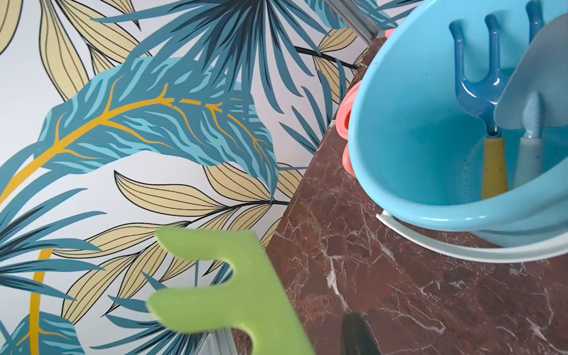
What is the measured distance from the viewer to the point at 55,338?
62.1 centimetres

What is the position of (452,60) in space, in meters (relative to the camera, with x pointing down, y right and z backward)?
(-0.118, 0.181, -0.283)

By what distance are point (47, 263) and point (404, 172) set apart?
644 mm

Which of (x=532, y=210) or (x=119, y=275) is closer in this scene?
(x=532, y=210)

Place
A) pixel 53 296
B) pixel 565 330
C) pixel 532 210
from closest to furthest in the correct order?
pixel 532 210 → pixel 565 330 → pixel 53 296

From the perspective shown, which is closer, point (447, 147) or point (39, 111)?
point (447, 147)

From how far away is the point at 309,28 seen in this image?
63.4 centimetres

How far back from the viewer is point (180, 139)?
0.598 m

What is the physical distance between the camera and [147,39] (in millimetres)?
528

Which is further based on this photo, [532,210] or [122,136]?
[122,136]

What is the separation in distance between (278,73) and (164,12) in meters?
0.237

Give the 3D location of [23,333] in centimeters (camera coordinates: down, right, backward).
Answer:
(26.9, -48.1, -59.7)

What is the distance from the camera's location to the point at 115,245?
0.611 m

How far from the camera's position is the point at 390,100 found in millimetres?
298

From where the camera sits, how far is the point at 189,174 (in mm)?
625

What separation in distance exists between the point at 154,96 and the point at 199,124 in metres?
0.094

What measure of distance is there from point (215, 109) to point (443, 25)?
455 mm

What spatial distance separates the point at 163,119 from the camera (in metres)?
0.574

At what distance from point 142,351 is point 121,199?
349 mm

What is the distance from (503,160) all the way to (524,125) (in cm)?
3.5

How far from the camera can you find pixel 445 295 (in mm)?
322

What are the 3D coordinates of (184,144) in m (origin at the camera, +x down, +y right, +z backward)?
(-0.064, -0.199, -0.603)

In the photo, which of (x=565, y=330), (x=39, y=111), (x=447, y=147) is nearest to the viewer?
(x=565, y=330)
